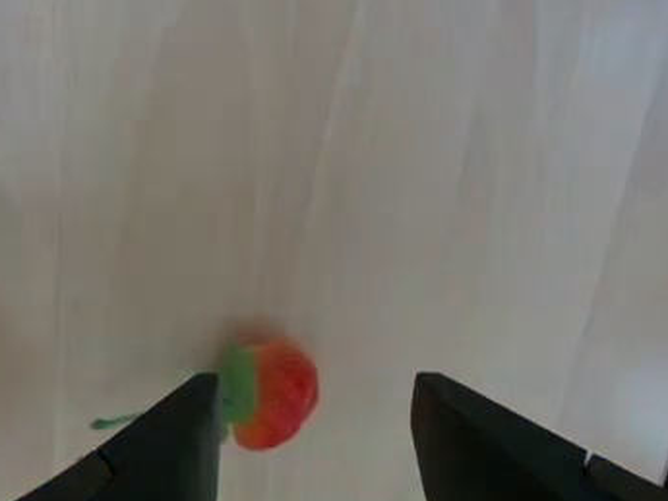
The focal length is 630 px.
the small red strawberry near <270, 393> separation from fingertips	2.9 centimeters.
